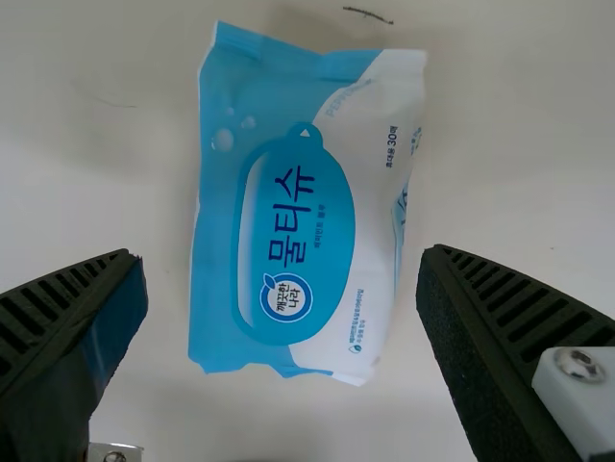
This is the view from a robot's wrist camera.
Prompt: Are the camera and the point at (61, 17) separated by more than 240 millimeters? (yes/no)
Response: no

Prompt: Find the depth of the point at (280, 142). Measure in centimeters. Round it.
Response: around 12 centimeters

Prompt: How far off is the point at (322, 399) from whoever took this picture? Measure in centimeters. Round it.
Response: around 21 centimeters

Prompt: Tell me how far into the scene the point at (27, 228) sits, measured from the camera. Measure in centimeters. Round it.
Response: around 18 centimeters

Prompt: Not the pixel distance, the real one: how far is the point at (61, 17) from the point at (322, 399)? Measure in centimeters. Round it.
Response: around 22 centimeters

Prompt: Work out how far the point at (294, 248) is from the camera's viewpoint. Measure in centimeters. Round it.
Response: around 12 centimeters

